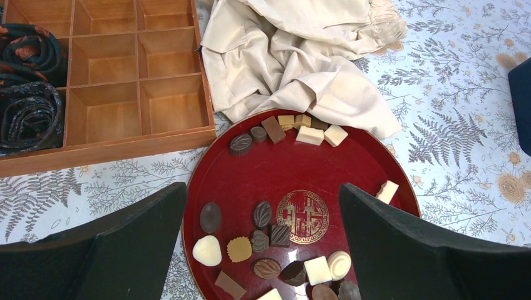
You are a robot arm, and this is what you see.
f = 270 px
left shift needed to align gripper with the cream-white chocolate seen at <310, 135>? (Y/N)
N
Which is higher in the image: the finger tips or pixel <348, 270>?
The finger tips are higher in the image.
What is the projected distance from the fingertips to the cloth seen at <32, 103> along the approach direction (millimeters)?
171mm along the approach axis.
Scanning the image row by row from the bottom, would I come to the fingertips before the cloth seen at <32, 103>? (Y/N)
Y.
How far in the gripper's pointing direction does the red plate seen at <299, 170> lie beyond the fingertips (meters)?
I'd say 0.140m.
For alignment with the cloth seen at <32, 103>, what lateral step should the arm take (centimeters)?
Close to 28.2cm to the left.
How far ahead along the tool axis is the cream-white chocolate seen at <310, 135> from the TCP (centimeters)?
18.0cm more.
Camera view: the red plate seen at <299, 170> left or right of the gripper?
Right, no doubt.
